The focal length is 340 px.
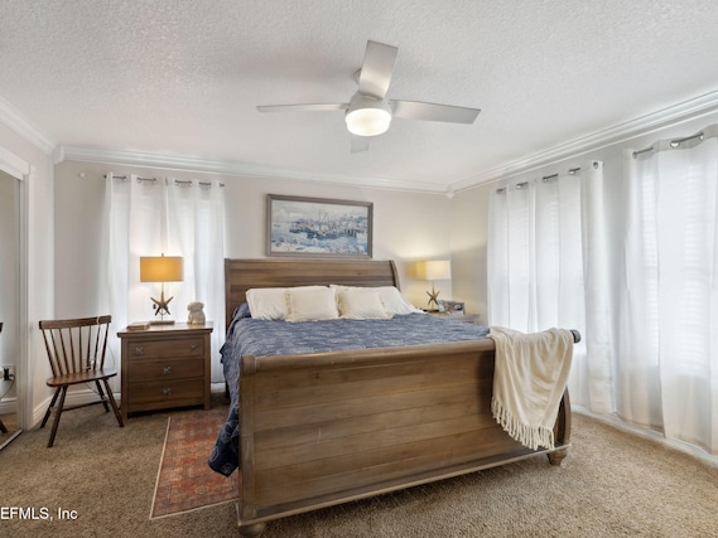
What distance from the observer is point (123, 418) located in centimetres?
267

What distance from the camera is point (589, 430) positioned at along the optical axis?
2782 mm

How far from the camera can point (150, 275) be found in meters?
3.00

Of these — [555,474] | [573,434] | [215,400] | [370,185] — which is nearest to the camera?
[555,474]

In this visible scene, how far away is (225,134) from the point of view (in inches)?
113

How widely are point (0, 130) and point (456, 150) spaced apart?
363cm

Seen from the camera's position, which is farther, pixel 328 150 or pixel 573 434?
pixel 328 150

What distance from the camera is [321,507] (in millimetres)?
1608

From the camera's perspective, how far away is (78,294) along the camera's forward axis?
3145 millimetres

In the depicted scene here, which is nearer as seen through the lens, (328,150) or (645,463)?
(645,463)

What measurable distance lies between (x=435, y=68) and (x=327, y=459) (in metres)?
2.18

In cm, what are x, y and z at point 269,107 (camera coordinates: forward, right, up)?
(188, -50, 89)

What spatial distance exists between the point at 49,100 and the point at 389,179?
329cm

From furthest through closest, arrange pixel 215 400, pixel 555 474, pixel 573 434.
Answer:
pixel 215 400 → pixel 573 434 → pixel 555 474

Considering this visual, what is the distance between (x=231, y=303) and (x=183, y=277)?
533 mm

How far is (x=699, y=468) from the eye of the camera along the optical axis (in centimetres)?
226

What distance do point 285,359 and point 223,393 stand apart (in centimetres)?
234

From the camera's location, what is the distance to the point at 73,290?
3127mm

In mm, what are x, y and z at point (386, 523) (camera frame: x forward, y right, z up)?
(1684, 130, -1240)

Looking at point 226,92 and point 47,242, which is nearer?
point 226,92

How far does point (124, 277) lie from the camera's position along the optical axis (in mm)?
3232

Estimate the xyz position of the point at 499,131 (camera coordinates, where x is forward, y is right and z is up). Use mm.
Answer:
(2972, 1172, 1162)

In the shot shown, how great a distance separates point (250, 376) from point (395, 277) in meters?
2.99
